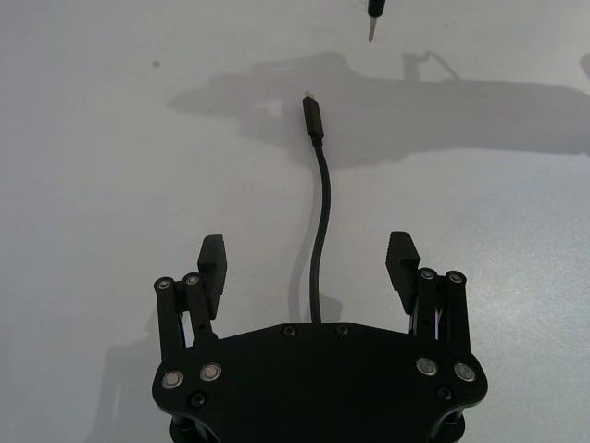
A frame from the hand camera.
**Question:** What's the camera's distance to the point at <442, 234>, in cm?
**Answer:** 23.7 centimetres

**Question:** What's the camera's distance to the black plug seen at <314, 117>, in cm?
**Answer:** 27.0 centimetres

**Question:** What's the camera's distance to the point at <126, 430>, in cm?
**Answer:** 18.7 centimetres

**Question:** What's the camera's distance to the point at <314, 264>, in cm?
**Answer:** 22.2 centimetres

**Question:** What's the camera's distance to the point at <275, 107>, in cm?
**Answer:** 28.4 centimetres

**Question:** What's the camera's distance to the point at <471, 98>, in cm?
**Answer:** 28.5 centimetres

